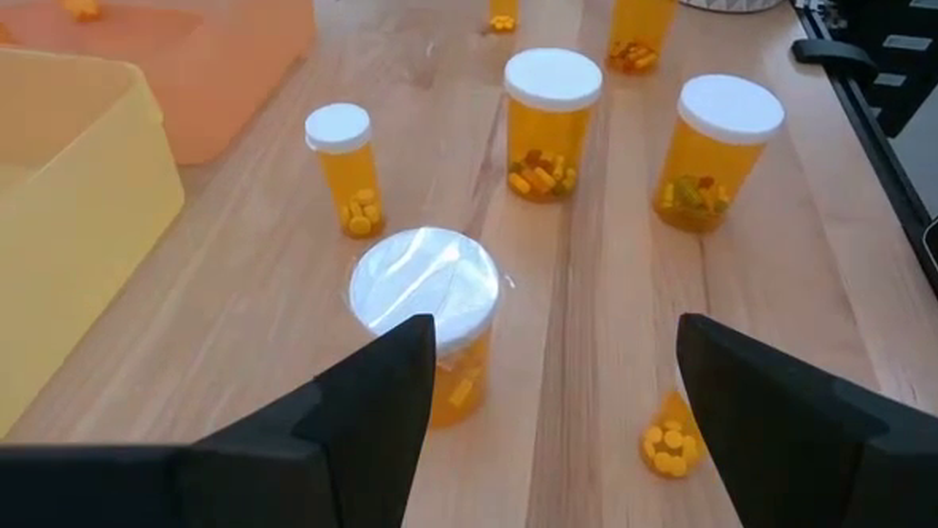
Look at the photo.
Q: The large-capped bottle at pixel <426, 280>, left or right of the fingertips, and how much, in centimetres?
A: 3.6 centimetres to the left
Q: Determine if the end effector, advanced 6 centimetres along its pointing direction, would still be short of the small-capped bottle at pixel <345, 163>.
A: yep
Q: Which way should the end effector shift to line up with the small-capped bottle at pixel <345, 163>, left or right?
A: left
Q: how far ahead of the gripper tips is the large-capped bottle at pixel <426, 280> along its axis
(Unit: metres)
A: about 0.045 metres
